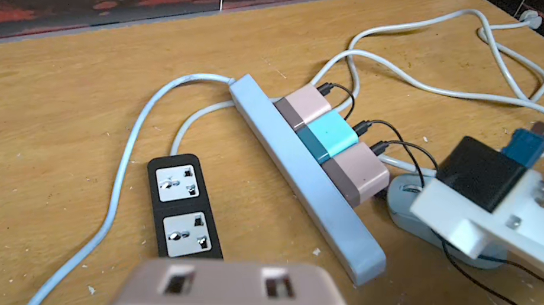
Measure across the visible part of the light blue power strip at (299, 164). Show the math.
Real span ≈ 21.7 cm
Opposite edges: (242, 77), (374, 276)
Span in pixels = √((374 - 242)² + (276 - 77)²) = 239 px
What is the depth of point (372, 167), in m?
0.342
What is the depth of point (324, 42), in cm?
57.9
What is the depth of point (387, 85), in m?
0.519
